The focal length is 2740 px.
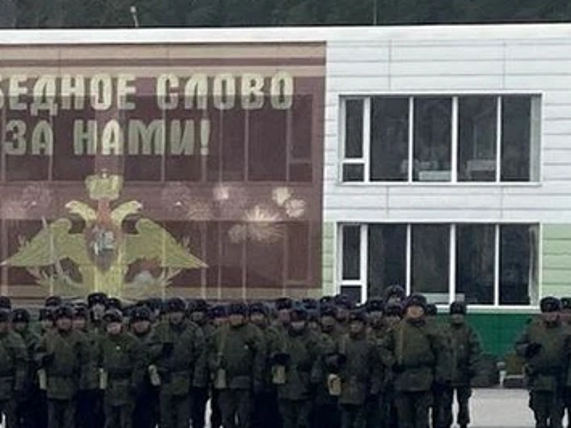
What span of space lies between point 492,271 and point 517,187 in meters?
1.69

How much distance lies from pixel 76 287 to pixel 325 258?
197 inches

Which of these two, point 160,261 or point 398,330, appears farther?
point 160,261

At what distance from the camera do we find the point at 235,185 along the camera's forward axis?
54055 mm

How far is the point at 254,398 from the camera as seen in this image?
2956cm

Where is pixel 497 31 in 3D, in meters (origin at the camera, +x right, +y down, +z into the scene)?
(4.12, -3.54, 53.45)

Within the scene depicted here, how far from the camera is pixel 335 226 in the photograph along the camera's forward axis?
53763mm

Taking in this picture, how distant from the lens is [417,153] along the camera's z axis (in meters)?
53.8

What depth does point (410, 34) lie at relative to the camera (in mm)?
53593

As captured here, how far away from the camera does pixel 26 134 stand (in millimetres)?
54930

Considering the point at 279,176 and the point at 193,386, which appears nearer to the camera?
the point at 193,386

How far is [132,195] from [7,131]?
2.96 meters

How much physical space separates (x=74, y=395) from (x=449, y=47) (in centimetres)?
2521

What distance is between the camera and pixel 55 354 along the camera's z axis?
29307 mm

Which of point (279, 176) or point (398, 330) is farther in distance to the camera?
point (279, 176)

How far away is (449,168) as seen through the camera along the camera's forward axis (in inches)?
2106

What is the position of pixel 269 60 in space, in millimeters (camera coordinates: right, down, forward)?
(-318, -3026, 54020)

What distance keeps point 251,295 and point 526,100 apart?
6594 mm

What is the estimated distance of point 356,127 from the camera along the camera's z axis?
54180mm

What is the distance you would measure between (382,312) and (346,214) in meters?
24.6

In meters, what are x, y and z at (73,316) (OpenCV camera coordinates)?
(-2.29, 1.10, 29.41)
